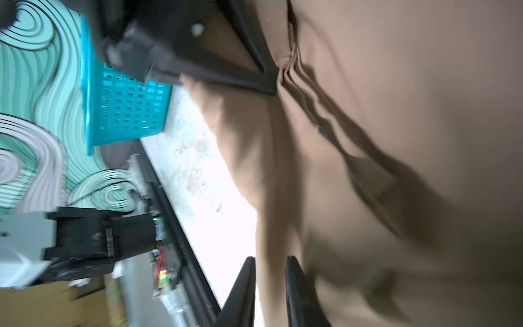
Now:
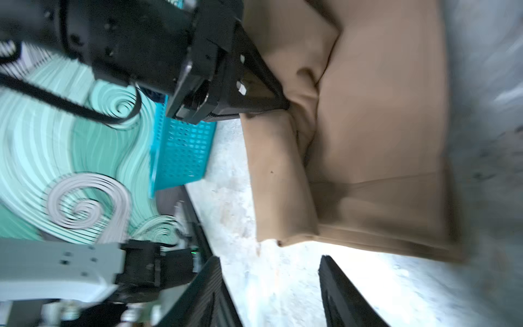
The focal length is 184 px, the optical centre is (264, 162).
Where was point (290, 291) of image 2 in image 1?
hidden
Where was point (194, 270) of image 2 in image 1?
[158, 238]
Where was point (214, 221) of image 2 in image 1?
[179, 186]
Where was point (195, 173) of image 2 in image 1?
[151, 125]
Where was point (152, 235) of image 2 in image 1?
[102, 193]
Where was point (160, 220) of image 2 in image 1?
[110, 175]
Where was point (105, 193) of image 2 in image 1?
[20, 140]
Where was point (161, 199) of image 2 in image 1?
[108, 151]
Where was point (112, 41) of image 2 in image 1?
moved
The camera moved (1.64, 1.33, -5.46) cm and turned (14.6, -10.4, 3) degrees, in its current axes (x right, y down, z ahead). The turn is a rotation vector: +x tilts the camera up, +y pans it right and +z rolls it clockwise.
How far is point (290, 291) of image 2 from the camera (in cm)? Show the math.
In image 1: hidden, so can't triangulate
Depth: about 18.0 cm
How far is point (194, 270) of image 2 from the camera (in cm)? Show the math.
In image 1: (158, 238)
Lens distortion: small, but non-square pixels can throw off triangulation
Depth: about 37.1 cm
